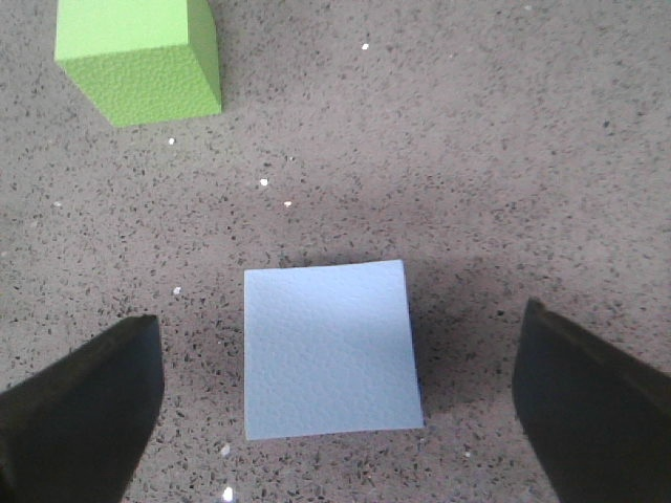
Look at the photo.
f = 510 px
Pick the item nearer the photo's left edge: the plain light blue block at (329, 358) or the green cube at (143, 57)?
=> the green cube
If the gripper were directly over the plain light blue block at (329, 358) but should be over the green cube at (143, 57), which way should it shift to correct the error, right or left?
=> left
